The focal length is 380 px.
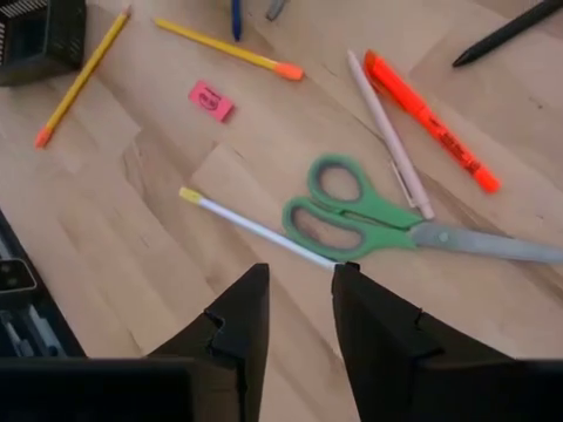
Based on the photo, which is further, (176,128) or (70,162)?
(70,162)

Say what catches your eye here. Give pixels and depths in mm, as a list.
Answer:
- scissors [367, 220]: 284 mm

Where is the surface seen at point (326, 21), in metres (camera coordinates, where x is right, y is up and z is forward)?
(0.037, 0.157, 0.318)

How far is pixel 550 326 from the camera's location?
0.241m

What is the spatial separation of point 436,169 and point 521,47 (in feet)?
0.325

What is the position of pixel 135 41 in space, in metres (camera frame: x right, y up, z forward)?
(-0.151, 0.175, 0.389)

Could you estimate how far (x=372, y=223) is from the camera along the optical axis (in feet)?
0.925

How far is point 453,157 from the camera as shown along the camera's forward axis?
272 millimetres

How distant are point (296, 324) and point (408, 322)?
0.775ft

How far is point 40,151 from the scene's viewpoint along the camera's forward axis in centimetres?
42.2

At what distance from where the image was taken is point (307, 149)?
31.0cm

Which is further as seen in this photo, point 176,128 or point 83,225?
point 83,225

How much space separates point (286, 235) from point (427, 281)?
109 millimetres

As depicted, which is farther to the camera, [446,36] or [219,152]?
[219,152]

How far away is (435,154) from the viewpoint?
276 mm

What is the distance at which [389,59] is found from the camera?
296 millimetres

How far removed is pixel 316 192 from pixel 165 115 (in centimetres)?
17.2

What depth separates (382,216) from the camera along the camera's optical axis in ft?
0.909
